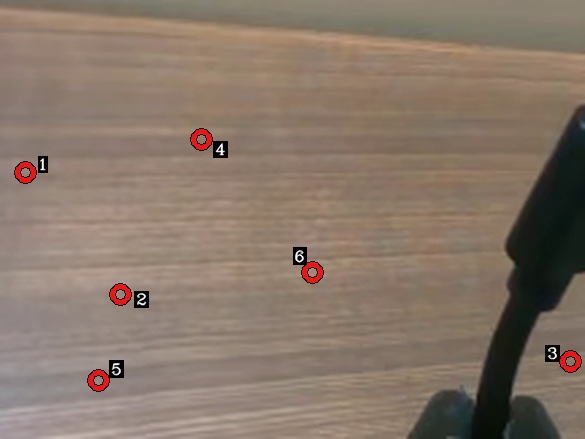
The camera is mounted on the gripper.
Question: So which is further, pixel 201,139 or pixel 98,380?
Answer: pixel 201,139

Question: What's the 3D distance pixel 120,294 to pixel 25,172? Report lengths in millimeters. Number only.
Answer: 93

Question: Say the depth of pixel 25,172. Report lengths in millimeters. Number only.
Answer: 515

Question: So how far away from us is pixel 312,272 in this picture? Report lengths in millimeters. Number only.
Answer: 490

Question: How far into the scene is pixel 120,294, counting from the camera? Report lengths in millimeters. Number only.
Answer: 477

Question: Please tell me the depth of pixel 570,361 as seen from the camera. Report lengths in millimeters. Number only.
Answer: 467

